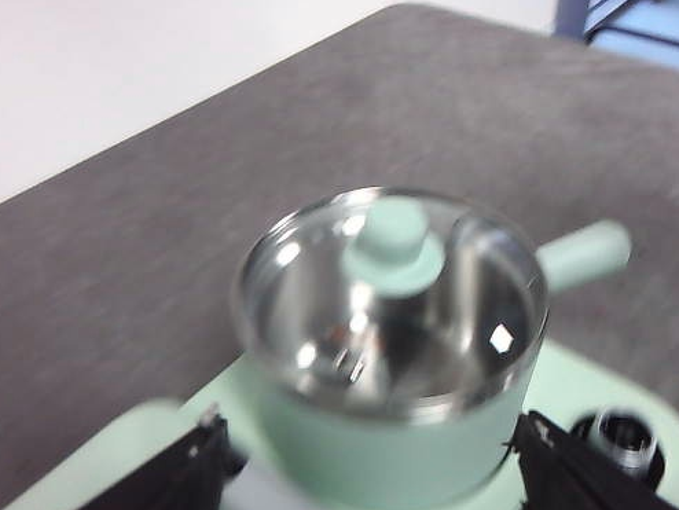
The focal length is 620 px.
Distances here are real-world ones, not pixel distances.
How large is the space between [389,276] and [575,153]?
1.481ft

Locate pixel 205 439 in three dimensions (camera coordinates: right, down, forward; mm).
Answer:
(-23, 32, 109)

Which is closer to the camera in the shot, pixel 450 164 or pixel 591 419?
pixel 591 419

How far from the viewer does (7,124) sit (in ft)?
2.014

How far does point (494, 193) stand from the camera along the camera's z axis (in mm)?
619

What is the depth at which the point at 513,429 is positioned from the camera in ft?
1.060

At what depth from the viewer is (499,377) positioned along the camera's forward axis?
270mm

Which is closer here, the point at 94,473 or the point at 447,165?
the point at 94,473

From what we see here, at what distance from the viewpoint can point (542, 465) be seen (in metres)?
0.101

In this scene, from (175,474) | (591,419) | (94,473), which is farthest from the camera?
(591,419)

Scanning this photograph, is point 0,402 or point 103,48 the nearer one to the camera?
point 0,402

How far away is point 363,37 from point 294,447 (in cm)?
73.6

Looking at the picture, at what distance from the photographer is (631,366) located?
44.8cm

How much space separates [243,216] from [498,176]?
0.261 m

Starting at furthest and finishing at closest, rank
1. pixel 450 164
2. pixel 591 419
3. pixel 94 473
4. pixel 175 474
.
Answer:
pixel 450 164 → pixel 591 419 → pixel 94 473 → pixel 175 474

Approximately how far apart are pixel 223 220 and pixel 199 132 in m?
0.173

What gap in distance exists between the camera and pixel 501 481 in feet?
1.076

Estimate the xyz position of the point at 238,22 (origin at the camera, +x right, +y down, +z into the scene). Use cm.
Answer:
(-12.2, -28.3, 78.8)

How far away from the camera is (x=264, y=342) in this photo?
0.303 metres

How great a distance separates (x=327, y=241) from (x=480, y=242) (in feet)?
0.282

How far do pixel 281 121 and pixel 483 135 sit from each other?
234 millimetres

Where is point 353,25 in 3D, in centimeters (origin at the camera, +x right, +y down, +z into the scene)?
(2.2, -34.3, 95.5)

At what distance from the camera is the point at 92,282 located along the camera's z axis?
1.792ft
